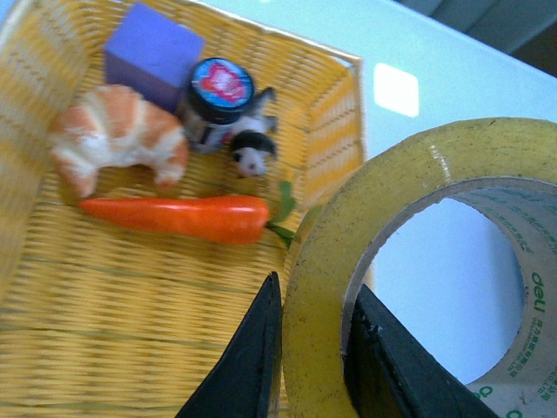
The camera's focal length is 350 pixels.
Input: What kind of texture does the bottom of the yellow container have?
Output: It has a woven, basket-like texture.
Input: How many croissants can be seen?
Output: There is one croissant.
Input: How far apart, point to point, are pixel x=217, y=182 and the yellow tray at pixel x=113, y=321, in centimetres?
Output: 13.9 cm
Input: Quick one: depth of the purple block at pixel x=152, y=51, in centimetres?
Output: 25.9 cm
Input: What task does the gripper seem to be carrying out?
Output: It seems to be moving a held roll of tape into or out of a yellow basket.
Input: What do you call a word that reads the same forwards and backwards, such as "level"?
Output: It is called a palindrome.
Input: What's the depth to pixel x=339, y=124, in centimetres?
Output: 34.0 cm
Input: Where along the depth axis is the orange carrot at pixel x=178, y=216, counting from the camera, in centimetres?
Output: 26.6 cm
